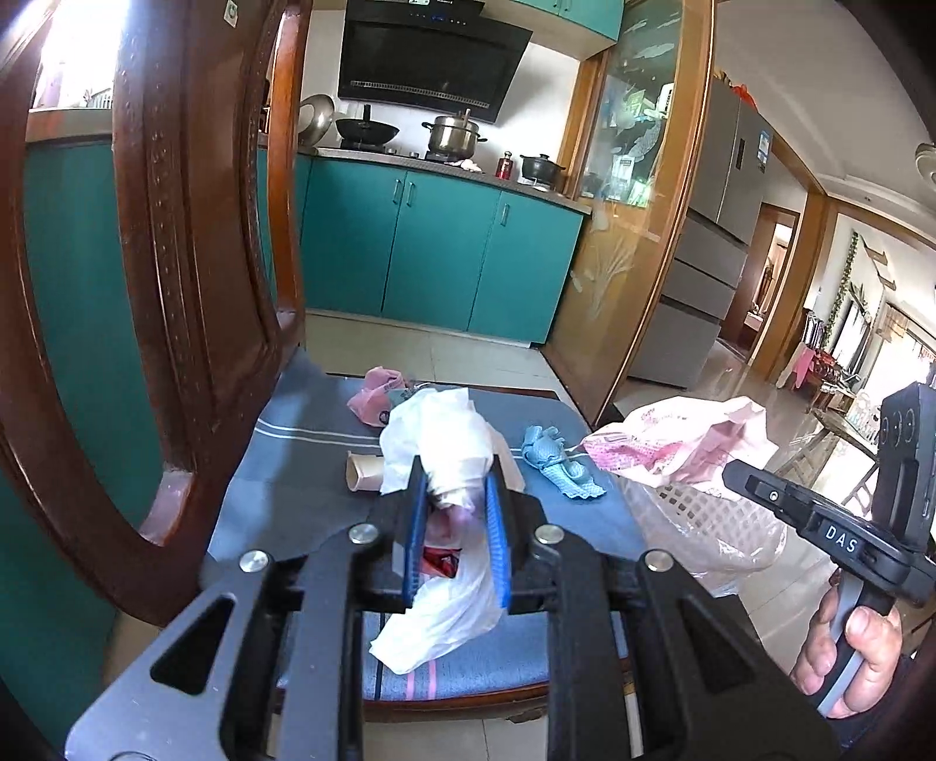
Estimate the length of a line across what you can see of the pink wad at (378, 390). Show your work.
Physical span ≈ 6.6 cm
Endpoints: (361, 421), (391, 369)
Span in the image = √((391 − 361)² + (421 − 369)²) = 60 px
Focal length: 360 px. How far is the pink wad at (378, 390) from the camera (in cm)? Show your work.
Distance = focal length × physical span / span in the image = 360 × 6.6 / 60 = 39.6 cm
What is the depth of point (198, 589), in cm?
15.0
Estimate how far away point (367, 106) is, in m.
1.149
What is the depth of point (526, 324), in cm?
174.2
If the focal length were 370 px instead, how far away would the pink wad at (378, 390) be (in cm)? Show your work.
Distance = focal length × physical span / span in the image = 370 × 6.6 / 60 = 40.7 cm
